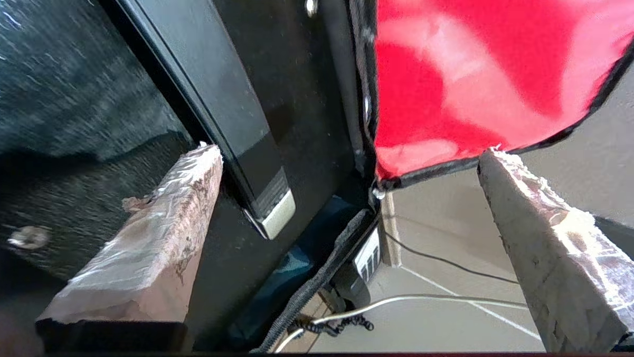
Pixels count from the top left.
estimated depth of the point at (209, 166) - 10.8 cm
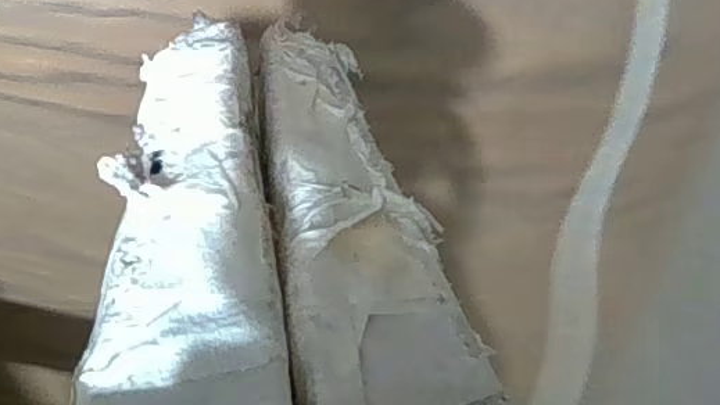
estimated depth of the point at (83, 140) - 56.0 cm
